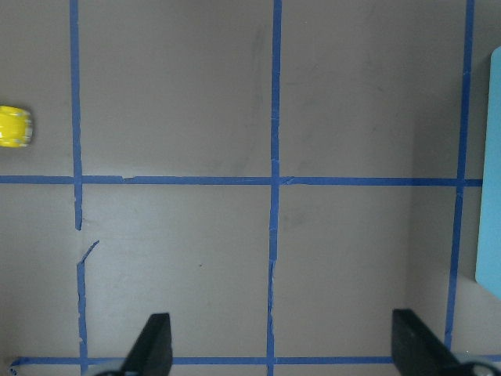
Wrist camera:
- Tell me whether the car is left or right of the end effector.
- The lateral correction needed for the car is to the left.
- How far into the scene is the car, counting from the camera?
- The z-distance from the camera to the car is 42.8 centimetres.
